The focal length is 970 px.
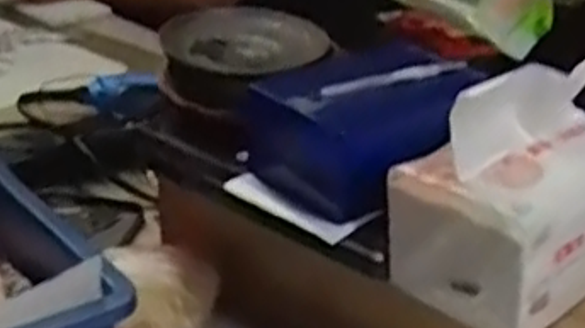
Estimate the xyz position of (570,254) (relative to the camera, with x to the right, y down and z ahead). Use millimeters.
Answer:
(147, 48, 524)

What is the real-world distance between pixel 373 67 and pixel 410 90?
2.9 centimetres

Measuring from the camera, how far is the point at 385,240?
0.57 metres

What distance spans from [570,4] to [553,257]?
1485 millimetres

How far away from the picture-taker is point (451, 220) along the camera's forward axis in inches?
20.55

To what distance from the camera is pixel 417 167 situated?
53.3 cm

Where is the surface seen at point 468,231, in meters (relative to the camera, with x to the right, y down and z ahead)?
(0.092, 0.036, 0.513)

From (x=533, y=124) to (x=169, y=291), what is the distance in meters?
0.27

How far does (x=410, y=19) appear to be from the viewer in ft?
5.58

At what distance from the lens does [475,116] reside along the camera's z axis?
1.689ft

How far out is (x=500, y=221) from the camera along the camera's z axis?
495mm

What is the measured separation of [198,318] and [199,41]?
20.0 cm

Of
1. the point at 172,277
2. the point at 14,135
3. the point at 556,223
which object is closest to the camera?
the point at 556,223

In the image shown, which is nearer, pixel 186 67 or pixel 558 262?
pixel 558 262

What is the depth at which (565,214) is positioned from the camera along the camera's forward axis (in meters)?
0.51

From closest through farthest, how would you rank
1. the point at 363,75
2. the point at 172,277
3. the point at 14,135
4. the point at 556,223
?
the point at 556,223 < the point at 363,75 < the point at 172,277 < the point at 14,135

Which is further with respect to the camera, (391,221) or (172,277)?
(172,277)

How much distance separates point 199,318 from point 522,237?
26.6 centimetres

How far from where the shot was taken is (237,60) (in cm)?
70.2

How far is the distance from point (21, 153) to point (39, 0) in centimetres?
57.3

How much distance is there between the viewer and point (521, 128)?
1.756 feet

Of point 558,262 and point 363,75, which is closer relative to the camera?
point 558,262

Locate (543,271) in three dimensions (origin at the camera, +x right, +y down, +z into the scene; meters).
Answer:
(0.128, 0.055, 0.505)
